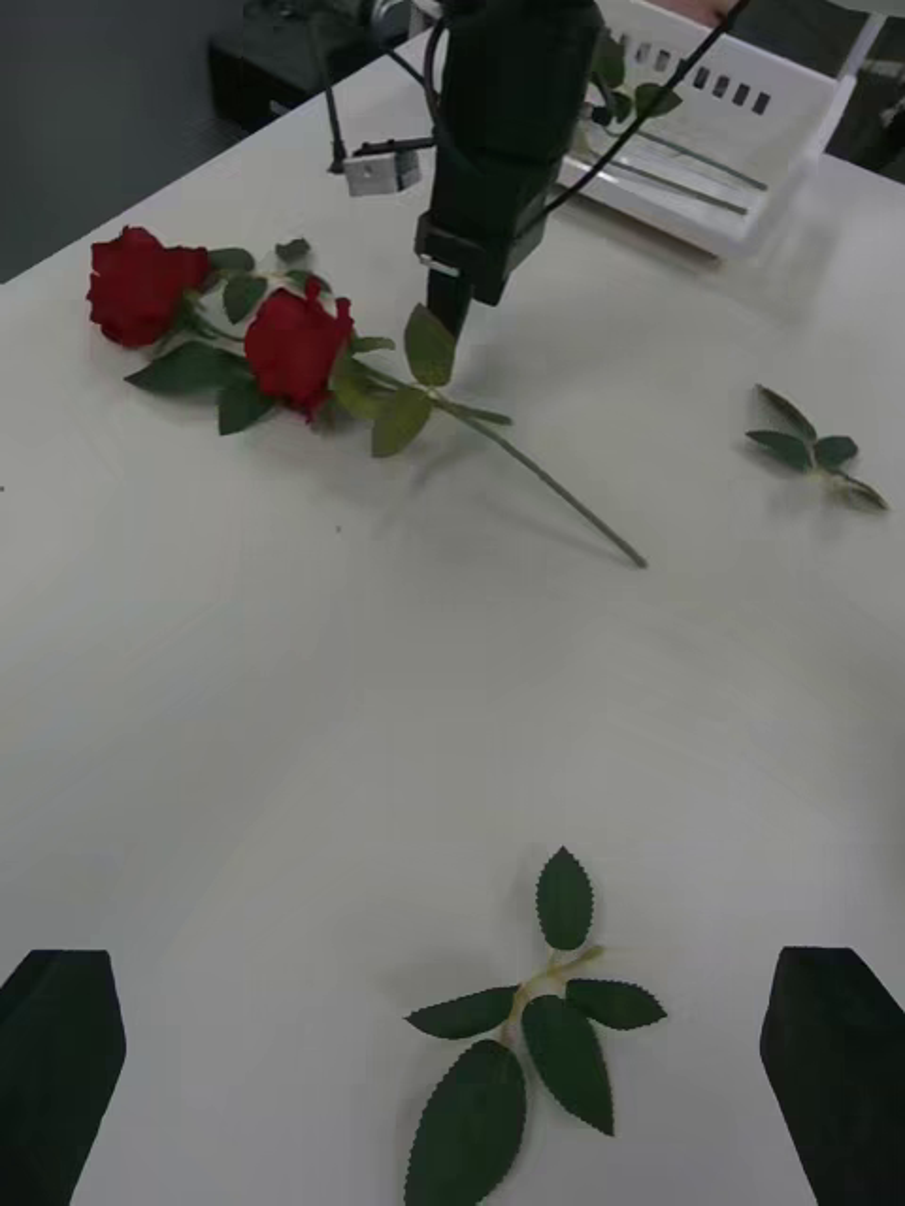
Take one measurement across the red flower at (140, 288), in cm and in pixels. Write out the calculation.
Physical size ≈ 7.5 cm
Edges: (122, 345), (157, 240)
Size in the image = √((157 − 122)² + (345 − 240)²) = 111 px
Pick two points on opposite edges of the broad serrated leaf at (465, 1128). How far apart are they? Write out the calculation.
Physical size ≈ 4.3 cm
Edges: (422, 1114), (519, 1146)
Size in the image = √((519 − 422)² + (1146 − 1114)²) = 102 px
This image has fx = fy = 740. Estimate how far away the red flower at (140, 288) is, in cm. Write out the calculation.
Distance from the camera = focal length × physical size / size in the image = 740 × 7.5 / 111 = 50.0 cm
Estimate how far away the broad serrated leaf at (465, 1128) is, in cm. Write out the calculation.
Distance from the camera = focal length × physical size / size in the image = 740 × 4.3 / 102 = 31.2 cm
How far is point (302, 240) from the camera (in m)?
0.63
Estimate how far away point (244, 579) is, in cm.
44.2
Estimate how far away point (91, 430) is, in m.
0.48
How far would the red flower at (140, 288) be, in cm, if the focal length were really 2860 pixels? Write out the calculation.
Distance from the camera = focal length × physical size / size in the image = 2860 × 7.5 / 111 = 193.2 cm
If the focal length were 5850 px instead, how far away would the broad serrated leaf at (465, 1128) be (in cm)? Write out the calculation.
Distance from the camera = focal length × physical size / size in the image = 5850 × 4.3 / 102 = 246.6 cm
